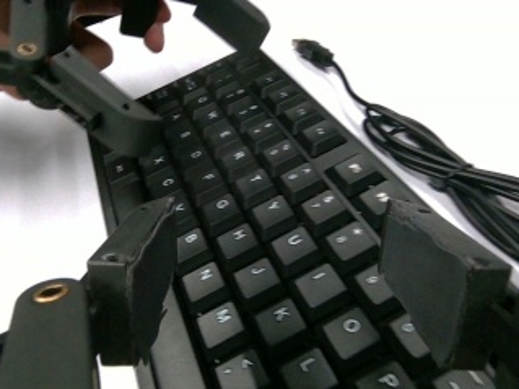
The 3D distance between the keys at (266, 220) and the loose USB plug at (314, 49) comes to fifteen centimetres.
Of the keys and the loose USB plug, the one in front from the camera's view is the keys.
